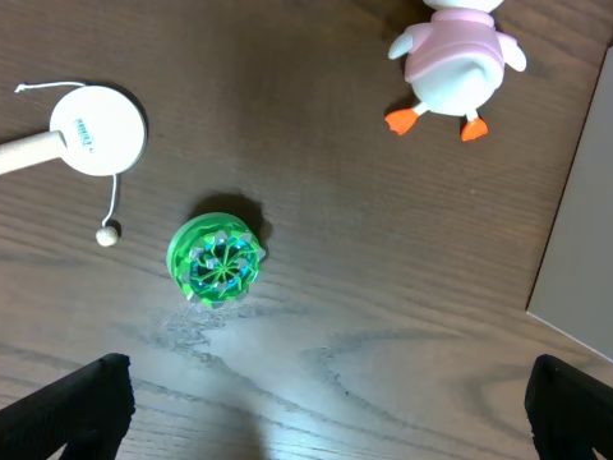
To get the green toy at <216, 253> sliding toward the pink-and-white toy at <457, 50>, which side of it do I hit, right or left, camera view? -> left
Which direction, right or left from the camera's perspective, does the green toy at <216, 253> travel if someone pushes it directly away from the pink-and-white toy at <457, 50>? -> left
